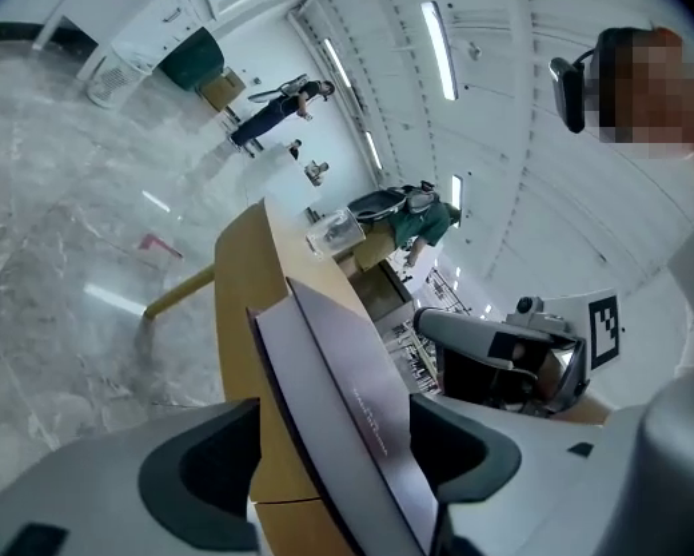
Which is further off, the spot at (x=409, y=149) or the spot at (x=498, y=253)?
spot at (x=409, y=149)
camera to the spot at (x=369, y=175) distance pls
Use m. Leave out the unit.
5.75
For this image, determine the depth of the spot at (x=342, y=153). Use m. Leave out the unit.
5.39
the camera and the spot at (x=463, y=154) more than 1 meter apart? (yes/no)
Yes
Estimate the camera's range to the spot at (x=227, y=202). Use m. Leave out the unit.
1.26
what is distance of the spot at (x=398, y=139) to the camera
Use m. Leave out the unit.
4.26
